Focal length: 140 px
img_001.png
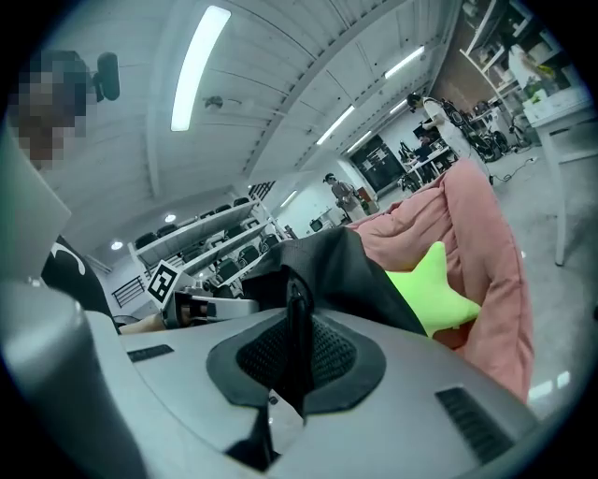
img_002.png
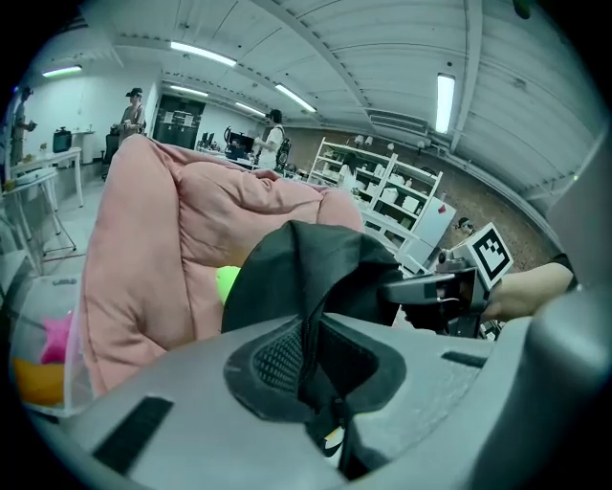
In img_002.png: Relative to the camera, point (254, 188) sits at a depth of 0.30m.
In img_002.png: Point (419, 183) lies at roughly 2.47m from the camera.
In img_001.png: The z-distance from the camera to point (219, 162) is 2.28m.
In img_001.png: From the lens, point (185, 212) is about 2.27m away.
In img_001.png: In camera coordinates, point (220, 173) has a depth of 2.59m.
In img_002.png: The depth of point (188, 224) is 0.23m.
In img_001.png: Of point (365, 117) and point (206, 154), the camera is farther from point (365, 117).
